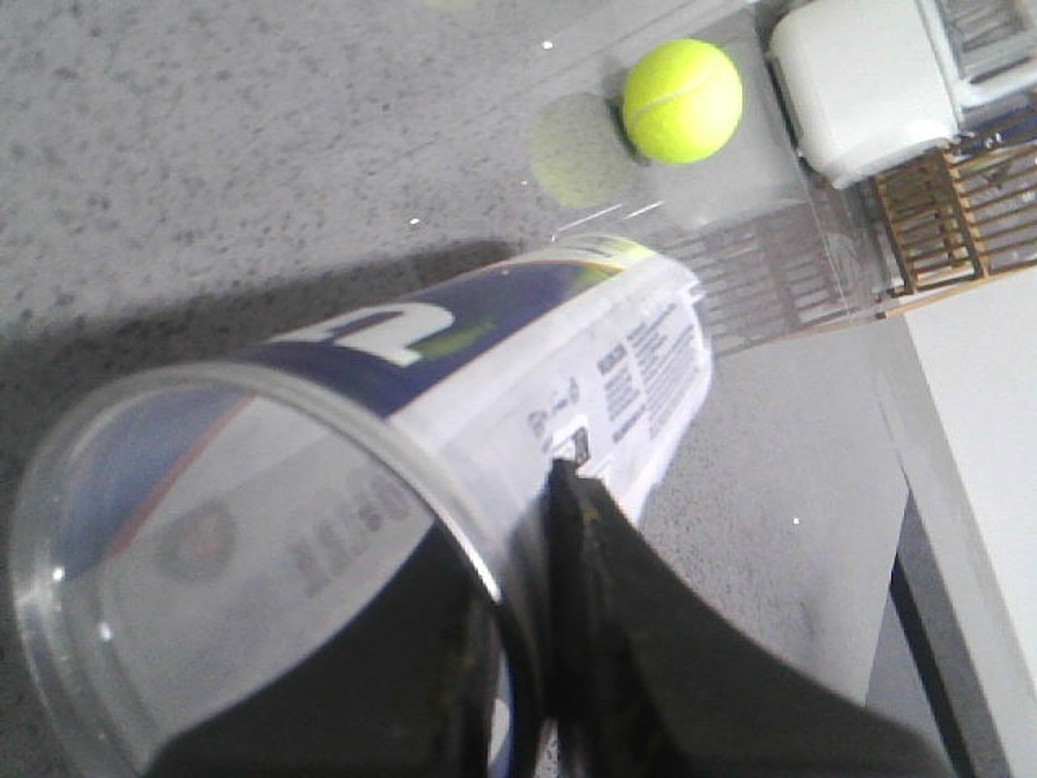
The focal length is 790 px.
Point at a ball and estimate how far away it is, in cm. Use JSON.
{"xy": [682, 93], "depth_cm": 42.1}
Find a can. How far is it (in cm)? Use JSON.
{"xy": [214, 514], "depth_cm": 15.4}
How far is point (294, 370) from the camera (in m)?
0.103
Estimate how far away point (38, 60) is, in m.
0.167
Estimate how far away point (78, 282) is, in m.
0.161
